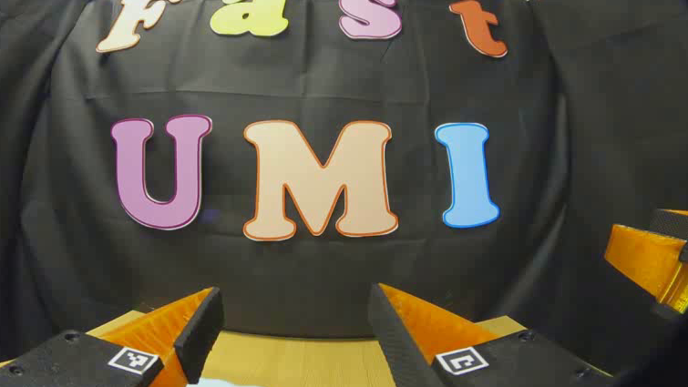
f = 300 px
(1) Estimate the real-world distance between pixel (x=514, y=14) and pixel (x=225, y=201).
A. 1180 millimetres B. 568 millimetres C. 274 millimetres
Solution: A
(2) how far away is pixel (x=439, y=47) from the camera in this shot
A. 462 millimetres B. 709 millimetres
Solution: B
(3) Okay, pixel (x=406, y=360) versus pixel (x=396, y=10): which one's closer to the camera?
A. pixel (x=406, y=360) B. pixel (x=396, y=10)
Solution: A
(4) how much further back is pixel (x=514, y=14) compared to pixel (x=206, y=376)
A. 78 millimetres B. 293 millimetres C. 568 millimetres D. 152 millimetres
Solution: B
(5) how far between pixel (x=406, y=360) and pixel (x=439, y=47)
A. 591 millimetres B. 408 millimetres C. 855 millimetres
Solution: C
(6) Report the depth value at pixel (x=235, y=157).
A. 610 millimetres B. 1267 millimetres C. 141 millimetres D. 294 millimetres
Solution: A
(7) Calculate the distance from pixel (x=235, y=157) to pixel (x=206, y=376).
A. 796 millimetres B. 557 millimetres
Solution: B
(8) How far from the camera would you say pixel (x=225, y=201) is?
A. 607 millimetres B. 1047 millimetres
Solution: A
